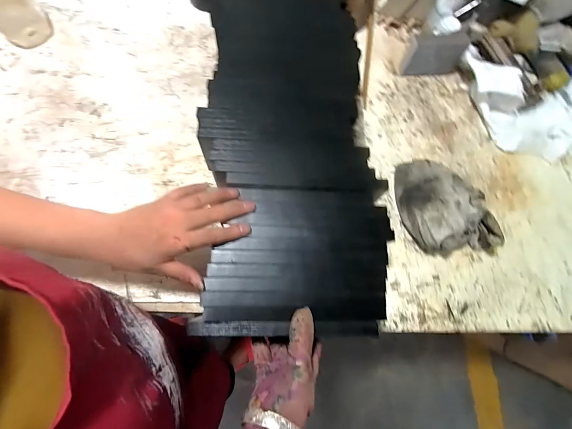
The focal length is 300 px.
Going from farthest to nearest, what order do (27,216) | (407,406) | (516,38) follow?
(407,406), (516,38), (27,216)

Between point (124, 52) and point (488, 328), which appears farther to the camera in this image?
point (124, 52)

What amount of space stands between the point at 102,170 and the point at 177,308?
9.58 inches

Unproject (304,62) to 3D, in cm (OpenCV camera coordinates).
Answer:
(2.6, -21.9, 43.2)

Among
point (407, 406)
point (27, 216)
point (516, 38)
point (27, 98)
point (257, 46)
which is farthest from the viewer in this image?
point (407, 406)

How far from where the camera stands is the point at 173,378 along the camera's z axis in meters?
0.300

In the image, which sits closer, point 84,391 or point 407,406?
point 84,391

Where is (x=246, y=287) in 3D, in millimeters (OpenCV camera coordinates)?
(-44, 81, 331)

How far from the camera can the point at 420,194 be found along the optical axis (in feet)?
1.488

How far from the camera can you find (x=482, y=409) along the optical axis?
121.0 cm

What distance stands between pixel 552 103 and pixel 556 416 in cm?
165.1

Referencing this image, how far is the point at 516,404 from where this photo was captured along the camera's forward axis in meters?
1.515

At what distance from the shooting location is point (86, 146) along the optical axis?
0.469m

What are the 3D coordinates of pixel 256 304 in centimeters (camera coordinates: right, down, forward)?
(-3.2, 9.8, 32.5)

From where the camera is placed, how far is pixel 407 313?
44.4 centimetres

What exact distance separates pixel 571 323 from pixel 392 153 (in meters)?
0.378

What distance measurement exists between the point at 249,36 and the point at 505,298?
0.561m

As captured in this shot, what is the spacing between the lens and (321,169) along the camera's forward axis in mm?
385

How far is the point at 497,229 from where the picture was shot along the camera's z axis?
16.80 inches

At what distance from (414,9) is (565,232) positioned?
51.5 centimetres

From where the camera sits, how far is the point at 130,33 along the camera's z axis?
0.543 metres

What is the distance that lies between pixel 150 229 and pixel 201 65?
35.7 cm
